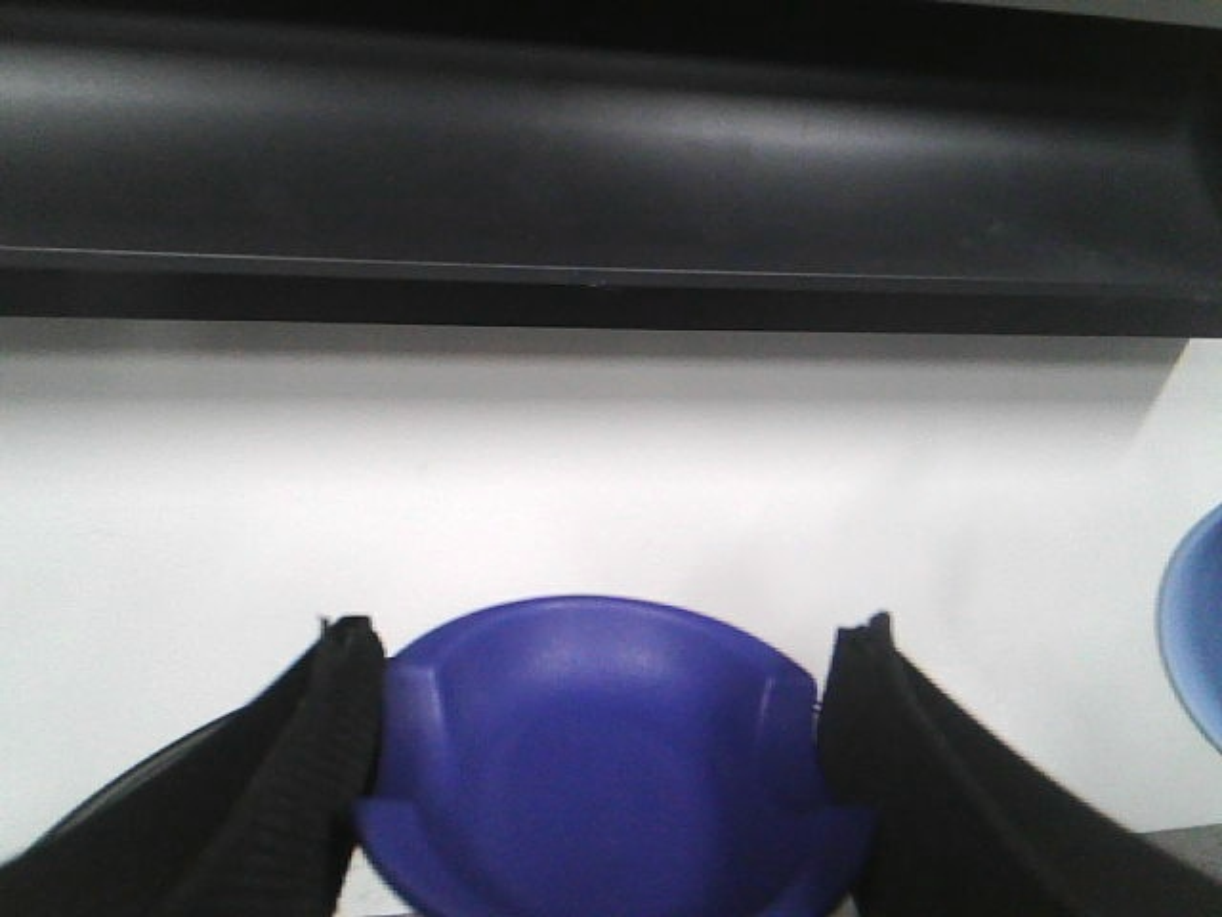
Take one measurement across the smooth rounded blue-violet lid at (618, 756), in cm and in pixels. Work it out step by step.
Actual size ≈ 5.1 cm
Endpoints: (380, 756), (814, 756)
Size in pixels = 814 − 380 = 434 px
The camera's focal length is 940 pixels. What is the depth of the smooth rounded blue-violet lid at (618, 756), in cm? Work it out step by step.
Distance from the camera = focal length × actual size / size in pixels = 940 × 5.1 / 434 = 11.0 cm
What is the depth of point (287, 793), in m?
0.080
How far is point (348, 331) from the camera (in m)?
0.389
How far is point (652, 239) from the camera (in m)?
0.347
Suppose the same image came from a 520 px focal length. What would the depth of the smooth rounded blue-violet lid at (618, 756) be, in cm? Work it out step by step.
Distance from the camera = focal length × actual size / size in pixels = 520 × 5.1 / 434 = 6.1 cm
